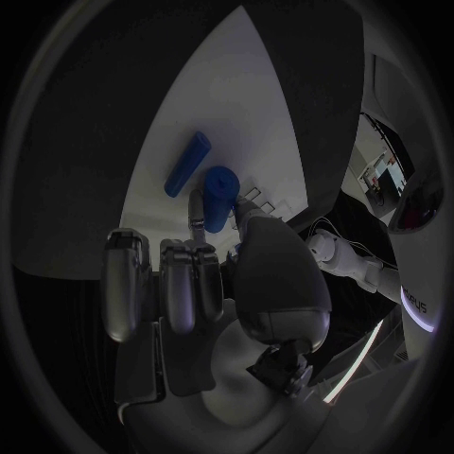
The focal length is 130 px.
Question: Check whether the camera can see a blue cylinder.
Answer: yes

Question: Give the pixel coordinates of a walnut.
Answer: no walnut in view

